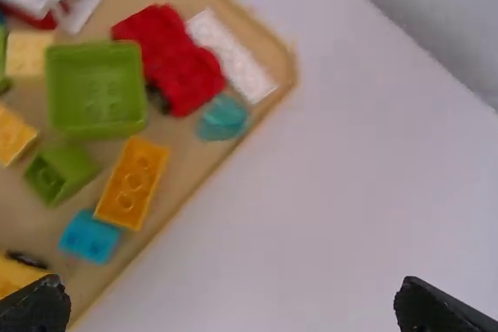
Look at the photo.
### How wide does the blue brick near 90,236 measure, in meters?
~0.035 meters

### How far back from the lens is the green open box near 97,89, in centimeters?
~25.2 centimeters

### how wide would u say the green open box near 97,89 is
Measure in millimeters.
~65 millimeters

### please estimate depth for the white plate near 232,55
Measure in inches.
~11.9 inches

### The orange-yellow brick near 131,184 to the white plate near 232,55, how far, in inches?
~5.7 inches

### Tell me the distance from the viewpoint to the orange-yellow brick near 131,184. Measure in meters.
~0.248 meters

